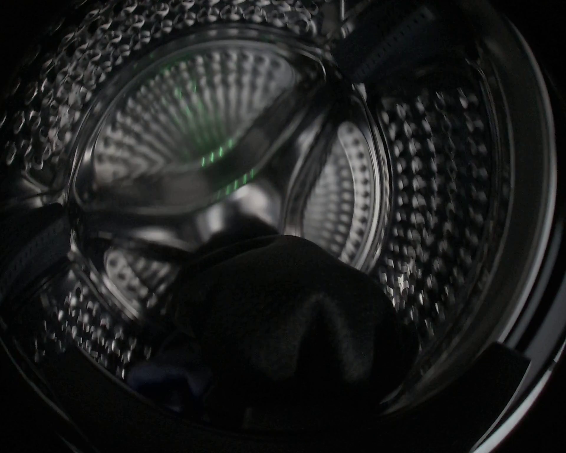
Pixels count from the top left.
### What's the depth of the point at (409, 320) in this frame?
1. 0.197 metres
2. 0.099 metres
1

